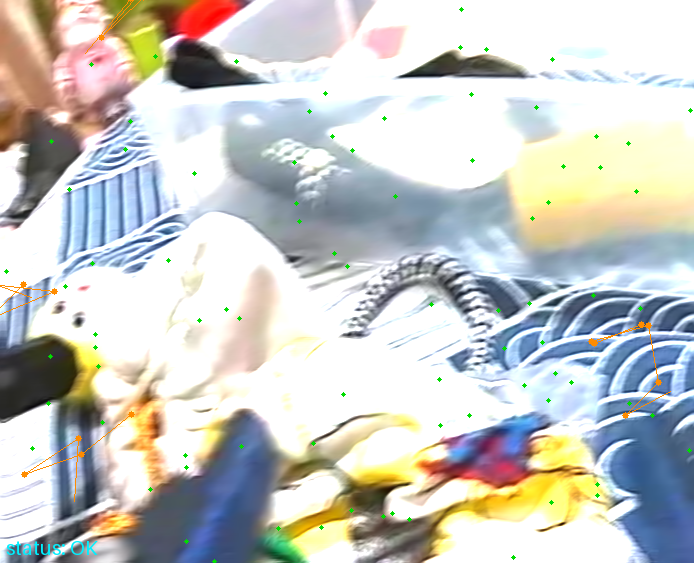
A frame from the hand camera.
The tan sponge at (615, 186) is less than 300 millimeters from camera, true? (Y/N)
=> Y
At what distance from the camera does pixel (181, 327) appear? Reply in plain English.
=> It's 158 millimeters away.
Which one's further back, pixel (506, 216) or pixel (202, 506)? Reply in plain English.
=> My answer is pixel (506, 216).
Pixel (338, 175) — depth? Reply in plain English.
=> Pixel (338, 175) sits about 207 millimeters away.
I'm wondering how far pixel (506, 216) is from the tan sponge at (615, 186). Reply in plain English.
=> I'd say 36 millimeters.
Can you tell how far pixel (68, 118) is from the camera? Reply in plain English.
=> Close to 1098 millimeters.
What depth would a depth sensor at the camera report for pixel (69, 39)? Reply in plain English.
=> The camera is 1006 millimeters from pixel (69, 39).
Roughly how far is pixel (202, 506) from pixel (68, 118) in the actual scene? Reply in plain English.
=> 1165 millimeters
